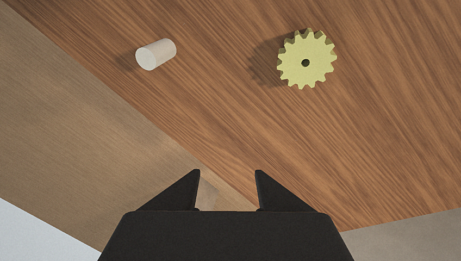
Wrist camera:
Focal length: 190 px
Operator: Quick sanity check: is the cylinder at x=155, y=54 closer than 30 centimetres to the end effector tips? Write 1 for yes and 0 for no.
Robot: 1
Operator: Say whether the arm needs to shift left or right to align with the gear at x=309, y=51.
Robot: right
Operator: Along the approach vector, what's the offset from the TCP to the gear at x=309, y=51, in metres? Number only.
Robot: 0.068
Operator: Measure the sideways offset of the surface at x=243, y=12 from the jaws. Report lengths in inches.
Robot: right 0.6
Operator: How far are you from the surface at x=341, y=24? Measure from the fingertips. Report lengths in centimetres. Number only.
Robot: 16.8
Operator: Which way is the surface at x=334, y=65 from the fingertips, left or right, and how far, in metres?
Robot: right 0.109
